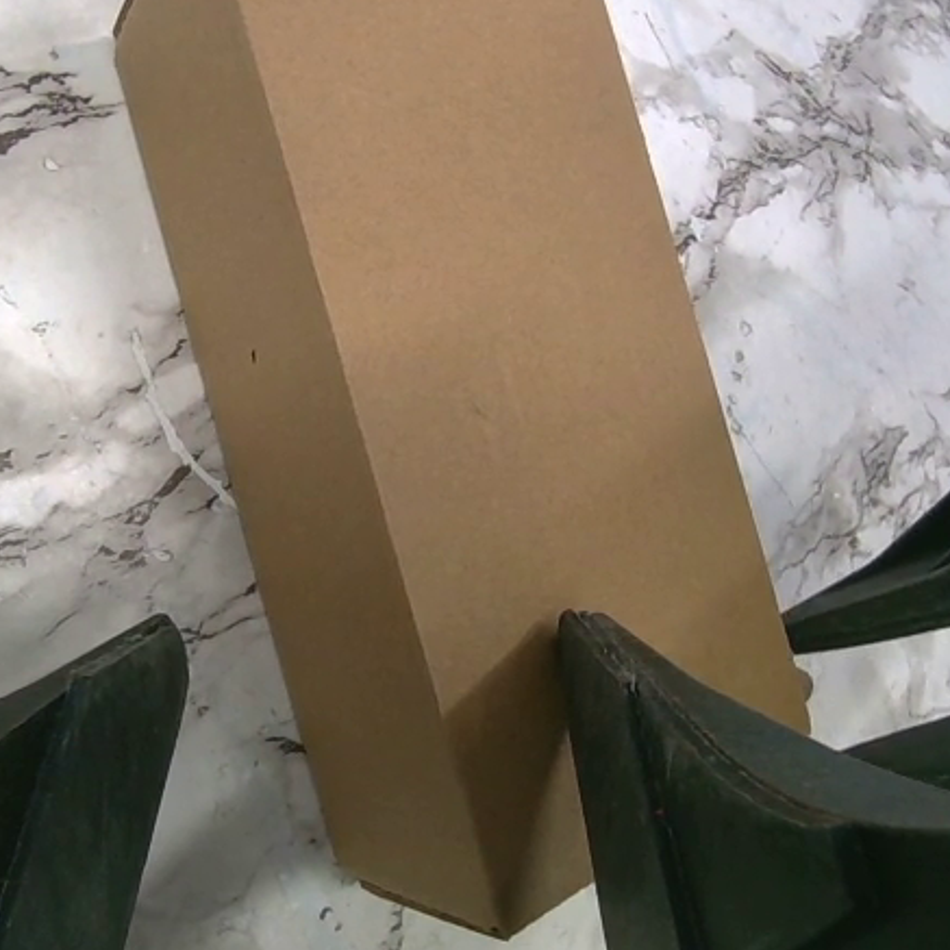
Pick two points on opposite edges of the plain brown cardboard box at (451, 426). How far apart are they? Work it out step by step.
Actual span ≈ 10.1 cm
Edges: (236, 488), (702, 355)
Span in pixels = √((702 - 236)² + (488 - 355)²) = 485 px
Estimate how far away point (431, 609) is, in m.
0.136
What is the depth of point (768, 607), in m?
0.181
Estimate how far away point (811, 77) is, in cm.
33.6
